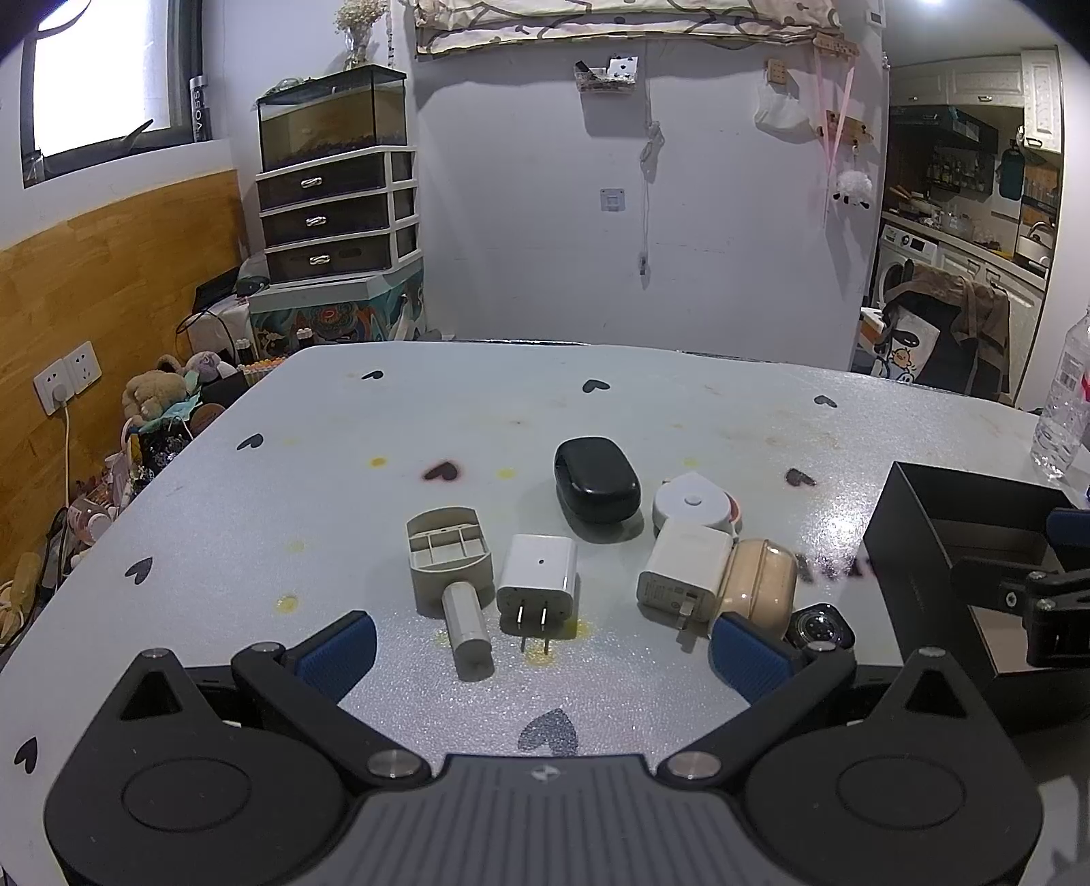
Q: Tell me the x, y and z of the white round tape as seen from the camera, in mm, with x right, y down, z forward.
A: (95, 6, 317)
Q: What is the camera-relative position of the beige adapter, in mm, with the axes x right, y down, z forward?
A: (-53, 40, 285)
